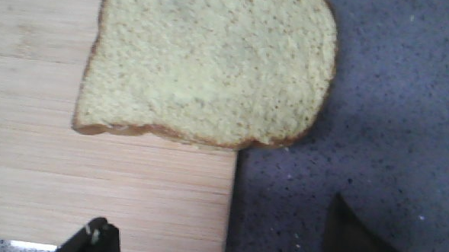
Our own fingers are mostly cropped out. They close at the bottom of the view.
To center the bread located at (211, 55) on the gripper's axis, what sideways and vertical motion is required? left: 4 mm; up: 40 mm
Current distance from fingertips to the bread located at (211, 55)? 132 mm
